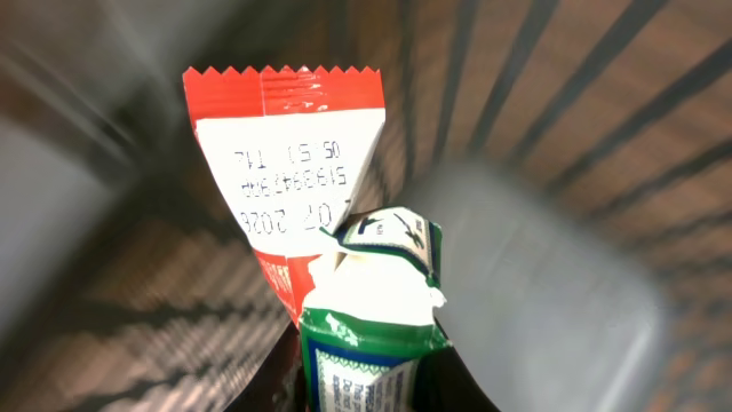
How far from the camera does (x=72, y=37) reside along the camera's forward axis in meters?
0.28

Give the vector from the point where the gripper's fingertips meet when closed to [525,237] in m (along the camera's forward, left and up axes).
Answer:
(0.203, -0.129, 0.009)

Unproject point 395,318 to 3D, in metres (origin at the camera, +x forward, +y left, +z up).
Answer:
(0.064, -0.005, -0.019)

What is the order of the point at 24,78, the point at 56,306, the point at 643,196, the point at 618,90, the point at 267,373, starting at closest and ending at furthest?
the point at 267,373
the point at 24,78
the point at 56,306
the point at 643,196
the point at 618,90

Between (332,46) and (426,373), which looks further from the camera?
(332,46)

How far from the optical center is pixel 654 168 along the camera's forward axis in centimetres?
33.0

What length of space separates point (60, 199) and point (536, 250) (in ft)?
1.26

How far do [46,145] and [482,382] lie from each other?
0.38 meters

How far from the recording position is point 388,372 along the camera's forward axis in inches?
2.52

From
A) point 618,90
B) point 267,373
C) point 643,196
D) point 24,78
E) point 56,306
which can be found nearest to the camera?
point 267,373

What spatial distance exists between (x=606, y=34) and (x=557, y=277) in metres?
0.25

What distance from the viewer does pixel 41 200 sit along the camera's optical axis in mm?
290

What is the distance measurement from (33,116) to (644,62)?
1.749 feet

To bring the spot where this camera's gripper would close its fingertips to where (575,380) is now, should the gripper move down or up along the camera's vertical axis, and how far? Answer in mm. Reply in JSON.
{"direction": "down", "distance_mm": 96}

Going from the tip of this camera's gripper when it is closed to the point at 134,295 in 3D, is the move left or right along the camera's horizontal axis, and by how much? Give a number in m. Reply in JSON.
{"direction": "left", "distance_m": 0.187}

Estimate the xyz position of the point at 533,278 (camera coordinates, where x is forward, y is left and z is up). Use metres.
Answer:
(0.291, -0.131, -0.056)

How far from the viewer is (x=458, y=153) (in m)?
0.33

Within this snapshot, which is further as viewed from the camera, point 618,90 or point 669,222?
point 618,90

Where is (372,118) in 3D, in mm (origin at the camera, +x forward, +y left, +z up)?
(81, -1, 19)

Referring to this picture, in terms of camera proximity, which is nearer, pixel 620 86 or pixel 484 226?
pixel 484 226

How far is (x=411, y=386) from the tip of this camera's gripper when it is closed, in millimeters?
29

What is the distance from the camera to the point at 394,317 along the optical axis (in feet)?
0.21

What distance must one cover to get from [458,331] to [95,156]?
323mm

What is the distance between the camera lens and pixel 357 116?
0.264ft

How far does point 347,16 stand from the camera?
370 millimetres

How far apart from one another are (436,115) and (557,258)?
0.522ft

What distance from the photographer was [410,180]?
0.32 meters
